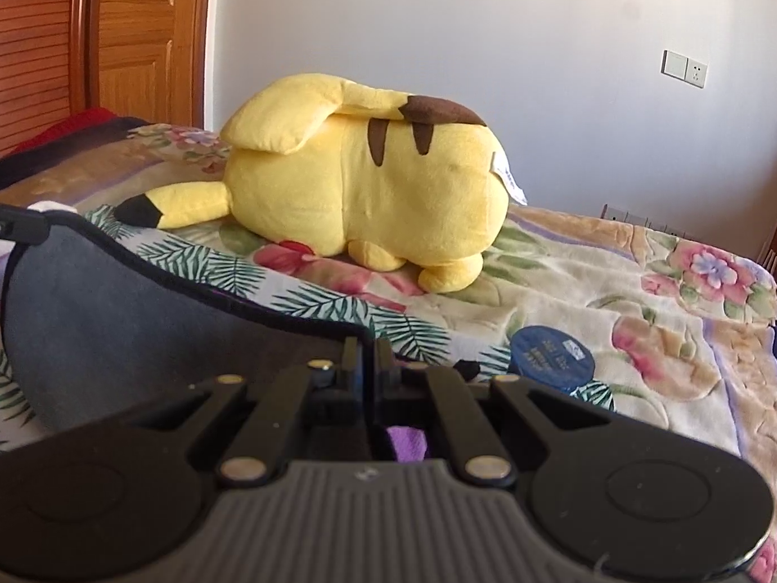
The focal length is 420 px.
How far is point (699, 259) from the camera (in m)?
0.58
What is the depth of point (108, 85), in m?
1.25
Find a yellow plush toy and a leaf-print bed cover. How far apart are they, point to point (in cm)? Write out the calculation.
Yellow plush toy: pixel (336, 165), depth ≈ 50.6 cm
Leaf-print bed cover: pixel (673, 317), depth ≈ 46.5 cm
Difference across the image ≈ 51.0 cm
Depth difference = 50.6 − 46.5 = 4.1 cm
Total distance = √(difference across the image² + depth difference²) = √(51.0² + 4.1²) = 51.2 cm
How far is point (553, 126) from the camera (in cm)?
129.3
